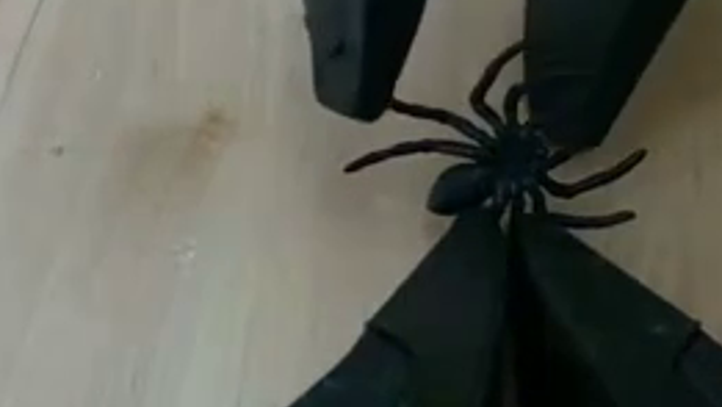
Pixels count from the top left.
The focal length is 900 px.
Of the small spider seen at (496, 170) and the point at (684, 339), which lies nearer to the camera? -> the point at (684, 339)
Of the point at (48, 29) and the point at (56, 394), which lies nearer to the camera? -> the point at (56, 394)
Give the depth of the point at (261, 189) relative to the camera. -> about 116 mm
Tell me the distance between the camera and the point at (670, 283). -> about 110 mm
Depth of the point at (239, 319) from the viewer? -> about 108 mm
